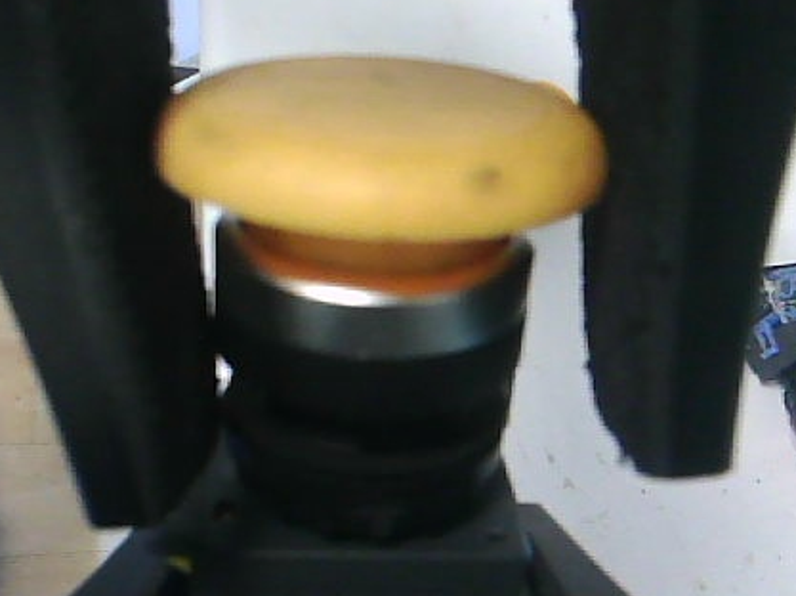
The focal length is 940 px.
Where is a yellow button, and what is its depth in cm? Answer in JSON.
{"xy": [340, 148], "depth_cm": 6.9}
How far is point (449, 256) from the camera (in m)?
0.08
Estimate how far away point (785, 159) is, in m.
0.07
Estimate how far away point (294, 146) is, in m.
0.07
